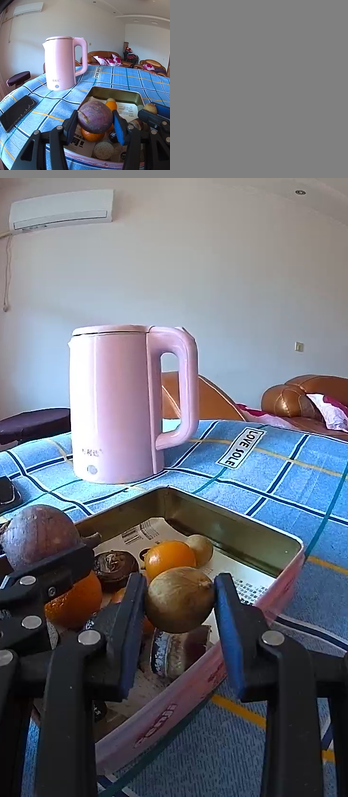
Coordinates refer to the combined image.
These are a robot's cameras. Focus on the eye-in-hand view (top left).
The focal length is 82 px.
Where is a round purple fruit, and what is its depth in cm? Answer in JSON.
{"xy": [94, 117], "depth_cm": 9.1}
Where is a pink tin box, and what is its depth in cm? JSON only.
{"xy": [116, 93], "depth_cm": 24.5}
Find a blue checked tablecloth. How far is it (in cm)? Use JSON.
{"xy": [124, 79], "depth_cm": 38.0}
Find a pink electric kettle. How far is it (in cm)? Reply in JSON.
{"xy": [61, 66], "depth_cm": 27.9}
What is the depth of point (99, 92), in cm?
25.9
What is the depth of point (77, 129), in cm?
15.4
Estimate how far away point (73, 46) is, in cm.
28.0
